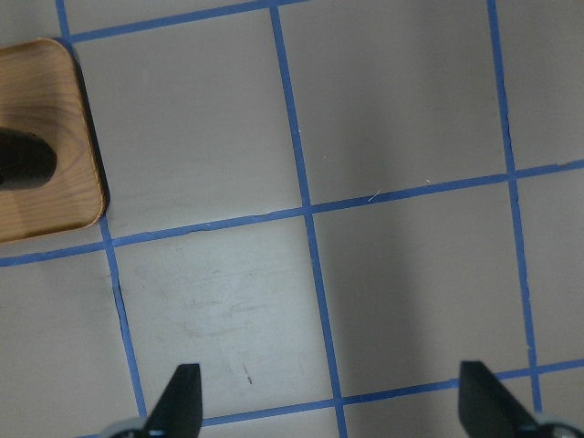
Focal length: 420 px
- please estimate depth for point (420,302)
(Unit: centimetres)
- 50.6 centimetres
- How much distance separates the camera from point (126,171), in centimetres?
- 49.7 centimetres
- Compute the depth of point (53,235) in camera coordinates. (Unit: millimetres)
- 502 millimetres
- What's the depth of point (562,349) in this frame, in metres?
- 0.509 metres
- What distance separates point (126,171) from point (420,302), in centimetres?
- 38.2 centimetres
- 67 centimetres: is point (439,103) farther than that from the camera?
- No
